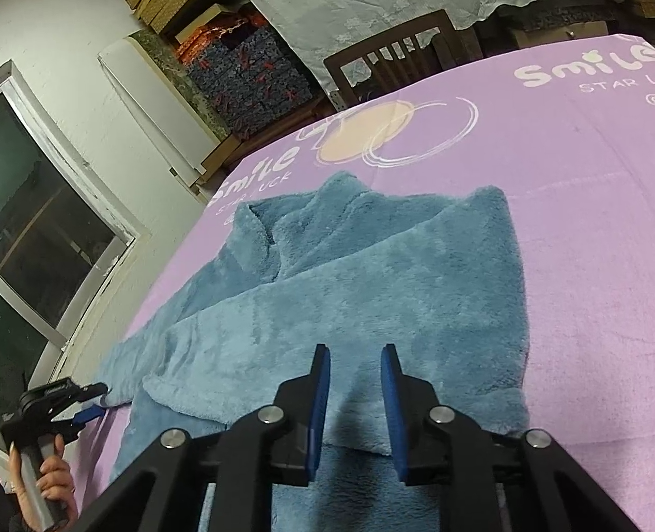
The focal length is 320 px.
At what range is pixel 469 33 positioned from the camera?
723 millimetres

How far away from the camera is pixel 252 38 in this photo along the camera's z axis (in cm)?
102.8

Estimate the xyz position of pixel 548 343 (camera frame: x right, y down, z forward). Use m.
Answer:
(0.104, 0.036, 0.120)

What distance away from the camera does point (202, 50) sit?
3.674ft

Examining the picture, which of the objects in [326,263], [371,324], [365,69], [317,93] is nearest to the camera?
[371,324]

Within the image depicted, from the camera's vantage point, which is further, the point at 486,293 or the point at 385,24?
the point at 385,24

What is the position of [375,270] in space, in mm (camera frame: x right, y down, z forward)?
(28, 2, 182)

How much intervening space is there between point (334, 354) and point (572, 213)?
6.66 inches

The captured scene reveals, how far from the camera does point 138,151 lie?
1113mm

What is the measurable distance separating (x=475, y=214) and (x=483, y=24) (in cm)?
102.8

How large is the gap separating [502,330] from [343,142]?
1.225ft

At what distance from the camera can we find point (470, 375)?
0.11 m

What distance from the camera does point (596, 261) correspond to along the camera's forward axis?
0.414 feet

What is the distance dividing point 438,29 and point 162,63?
1237 millimetres

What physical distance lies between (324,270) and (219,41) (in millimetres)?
1416

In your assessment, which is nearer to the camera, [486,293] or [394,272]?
[486,293]

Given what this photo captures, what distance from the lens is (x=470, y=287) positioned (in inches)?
5.45

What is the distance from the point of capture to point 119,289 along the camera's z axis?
1.04m

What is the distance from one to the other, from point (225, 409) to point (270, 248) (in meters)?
0.16

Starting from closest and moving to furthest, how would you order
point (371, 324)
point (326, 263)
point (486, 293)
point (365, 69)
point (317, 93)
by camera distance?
point (486, 293) < point (371, 324) < point (326, 263) < point (365, 69) < point (317, 93)

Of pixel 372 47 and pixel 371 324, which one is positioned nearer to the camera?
pixel 371 324

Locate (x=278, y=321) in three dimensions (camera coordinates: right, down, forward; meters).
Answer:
(-0.032, 0.036, 0.204)

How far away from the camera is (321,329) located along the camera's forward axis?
181mm
